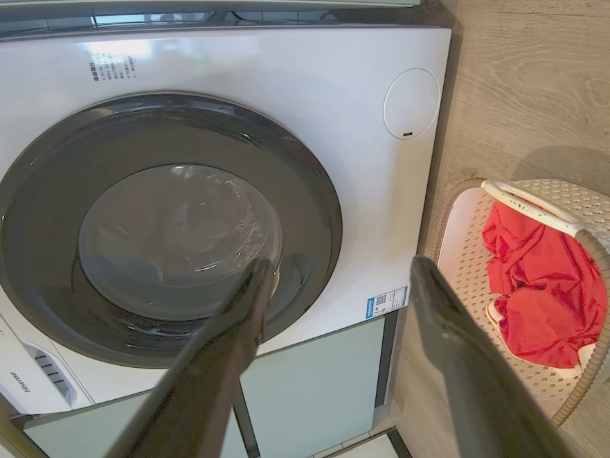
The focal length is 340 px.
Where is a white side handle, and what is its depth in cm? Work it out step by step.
Position in the image: (507, 193)
Opposite edges: (483, 181), (580, 230)
Apparent size = sqrt((580 - 483)^2 + (230 - 181)^2) = 109 px
Physical size: about 10.3 cm
Distance = focal length * physical size / apparent size = 340 * 10.3 / 109 = 32.1 cm
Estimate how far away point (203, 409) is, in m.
0.068
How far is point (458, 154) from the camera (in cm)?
62.3
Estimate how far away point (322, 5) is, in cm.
46.8
